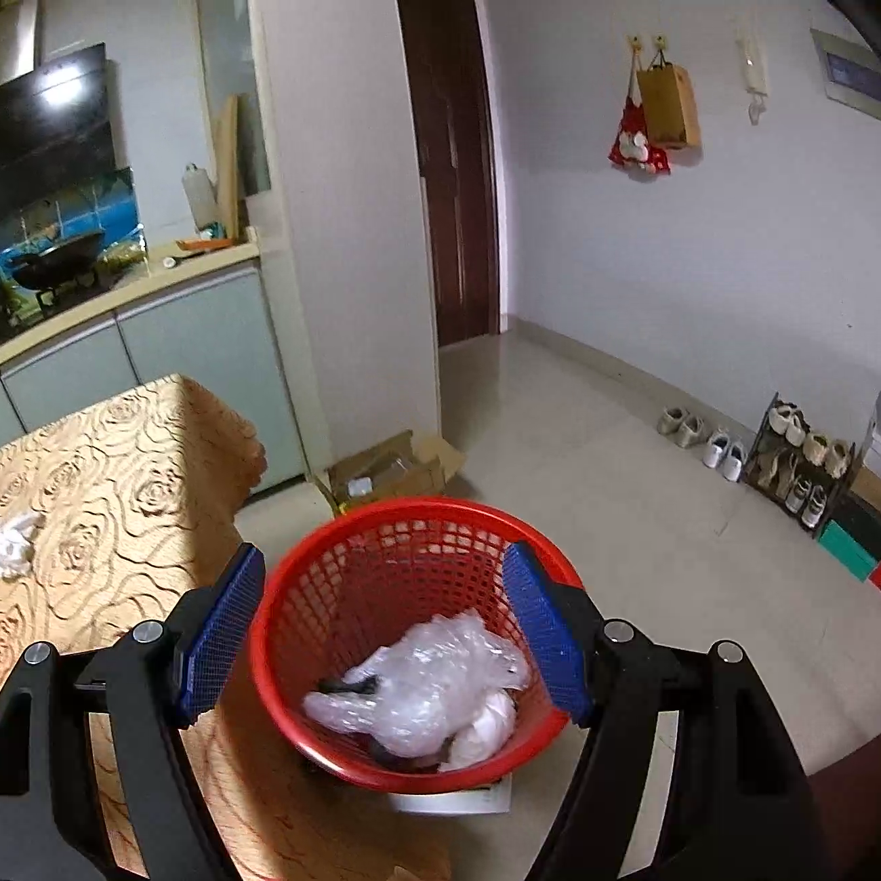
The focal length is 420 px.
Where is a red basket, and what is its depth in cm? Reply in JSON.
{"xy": [393, 564], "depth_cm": 31.8}
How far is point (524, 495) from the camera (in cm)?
120.1
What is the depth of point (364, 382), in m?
0.944
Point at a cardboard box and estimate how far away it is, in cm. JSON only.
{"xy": [404, 466], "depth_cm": 101.6}
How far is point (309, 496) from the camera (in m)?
1.296
